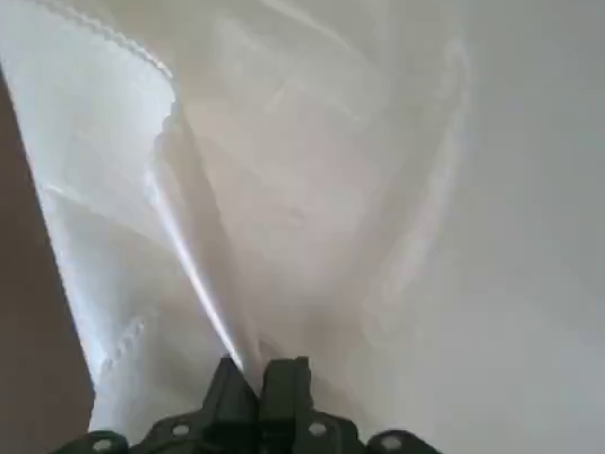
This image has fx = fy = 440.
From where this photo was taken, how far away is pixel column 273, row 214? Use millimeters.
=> 217
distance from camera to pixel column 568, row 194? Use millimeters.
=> 230
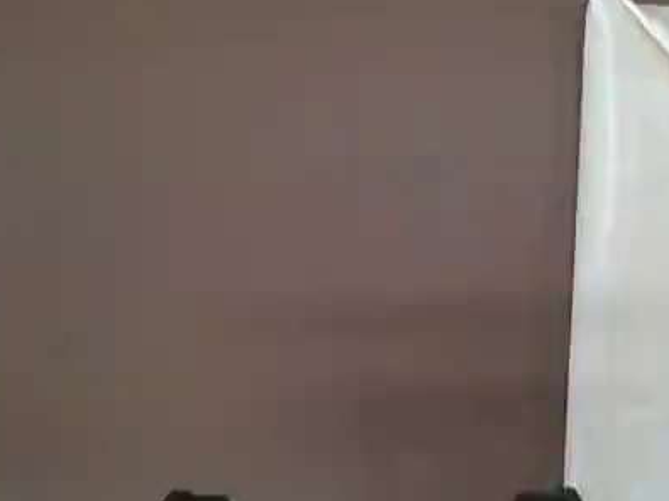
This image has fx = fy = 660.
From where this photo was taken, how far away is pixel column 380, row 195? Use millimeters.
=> 572
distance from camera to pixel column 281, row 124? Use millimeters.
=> 581
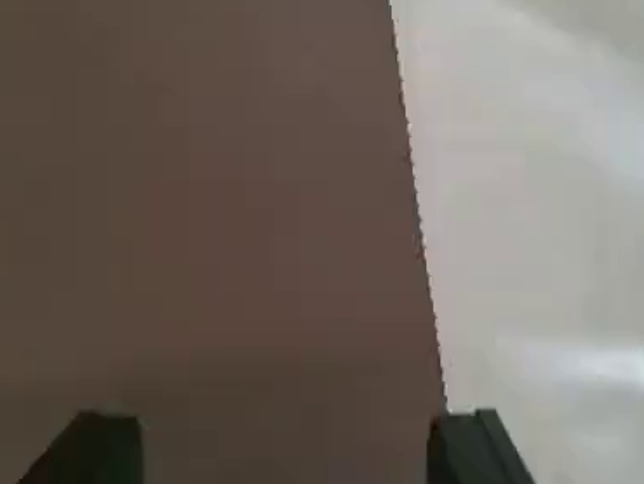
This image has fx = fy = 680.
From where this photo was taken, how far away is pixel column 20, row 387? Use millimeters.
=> 295
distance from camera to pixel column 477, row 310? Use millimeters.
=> 304
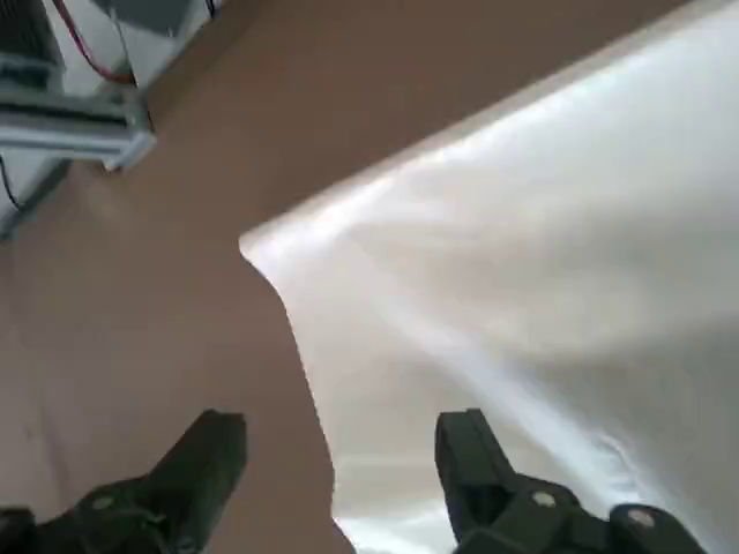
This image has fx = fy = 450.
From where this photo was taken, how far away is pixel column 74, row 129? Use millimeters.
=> 352
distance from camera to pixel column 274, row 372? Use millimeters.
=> 342
